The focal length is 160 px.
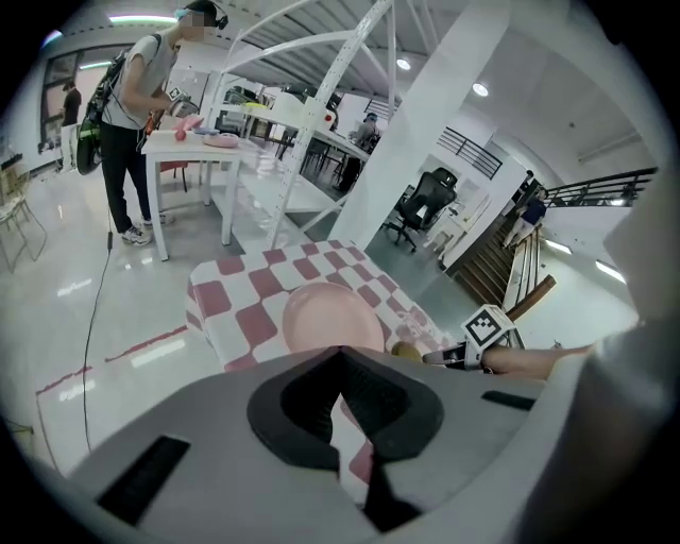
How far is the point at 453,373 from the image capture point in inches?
2.38

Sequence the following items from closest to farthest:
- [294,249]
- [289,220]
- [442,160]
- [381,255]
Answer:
1. [294,249]
2. [289,220]
3. [381,255]
4. [442,160]

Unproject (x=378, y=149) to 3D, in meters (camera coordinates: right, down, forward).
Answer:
(0.229, -0.665, 0.747)

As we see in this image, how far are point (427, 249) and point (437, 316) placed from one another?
1717mm

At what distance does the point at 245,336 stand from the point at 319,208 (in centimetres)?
86.5

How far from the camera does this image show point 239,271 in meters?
0.356

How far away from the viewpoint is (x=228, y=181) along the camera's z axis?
33.23 inches

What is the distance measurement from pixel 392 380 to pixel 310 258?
18.73 inches

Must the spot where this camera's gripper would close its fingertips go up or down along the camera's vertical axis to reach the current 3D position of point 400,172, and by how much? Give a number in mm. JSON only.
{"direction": "up", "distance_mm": 593}

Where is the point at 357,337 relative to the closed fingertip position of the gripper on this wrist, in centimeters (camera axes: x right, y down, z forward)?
(4.2, 11.4, 26.7)

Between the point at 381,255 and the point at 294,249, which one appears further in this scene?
the point at 381,255

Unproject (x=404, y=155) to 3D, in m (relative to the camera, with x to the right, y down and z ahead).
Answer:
(0.350, -0.596, 0.697)

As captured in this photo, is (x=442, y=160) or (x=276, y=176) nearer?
(x=276, y=176)

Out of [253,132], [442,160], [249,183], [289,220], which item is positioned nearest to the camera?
[249,183]

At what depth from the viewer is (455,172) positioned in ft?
13.872

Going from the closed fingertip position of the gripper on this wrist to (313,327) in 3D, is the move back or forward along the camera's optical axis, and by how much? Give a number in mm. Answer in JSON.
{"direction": "forward", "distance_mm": 235}

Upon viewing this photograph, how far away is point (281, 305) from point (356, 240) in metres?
0.781

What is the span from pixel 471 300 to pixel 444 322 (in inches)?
51.34

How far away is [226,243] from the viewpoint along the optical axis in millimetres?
1156

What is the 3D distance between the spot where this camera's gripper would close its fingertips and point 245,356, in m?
0.236

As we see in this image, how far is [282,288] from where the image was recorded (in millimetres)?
385

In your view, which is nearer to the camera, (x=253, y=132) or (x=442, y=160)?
(x=253, y=132)

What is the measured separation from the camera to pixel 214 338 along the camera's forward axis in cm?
23.2

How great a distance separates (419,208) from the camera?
182.6 centimetres

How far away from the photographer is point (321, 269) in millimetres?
504

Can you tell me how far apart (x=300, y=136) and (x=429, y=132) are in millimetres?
690

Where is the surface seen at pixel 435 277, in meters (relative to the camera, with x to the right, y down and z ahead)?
(1.408, 0.118, 2.095)
